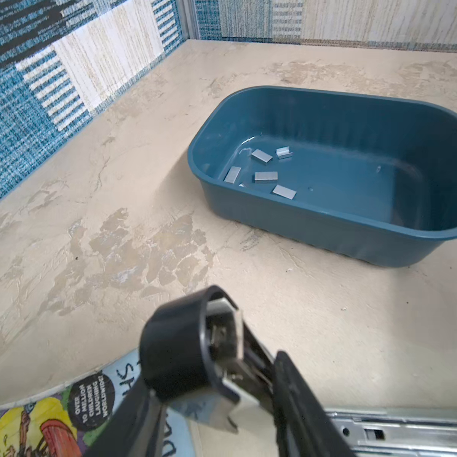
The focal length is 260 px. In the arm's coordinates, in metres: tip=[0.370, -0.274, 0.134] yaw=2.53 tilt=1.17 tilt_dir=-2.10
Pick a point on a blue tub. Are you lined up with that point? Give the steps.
Blue tub: at (383, 170)
Where the gripper would land if lowered straight down: (247, 406)
Offset right in the image ≈ 0.173 m
Offset up in the image ≈ 0.207 m
Image right, in the arm's axes = (cos(yaw), sin(yaw)) = (cos(2.53), sin(2.53)) = (-0.819, 0.574)
Image up, in the arm's axes = (-sin(yaw), cos(yaw)) = (-0.574, -0.819)
Move = offset right × image right + offset up × image up = 0.173 × (-0.819, 0.574) + 0.207 × (-0.574, -0.819) = (-0.261, -0.070) m
Target = tip + move = (0.370, -0.274) + (-0.261, -0.070) = (0.109, -0.344) m
Length of the move = √((-0.261)² + (-0.070)²) = 0.270 m
Lined up (within 0.02 m)? 0.270 ≥ 0.02, so no
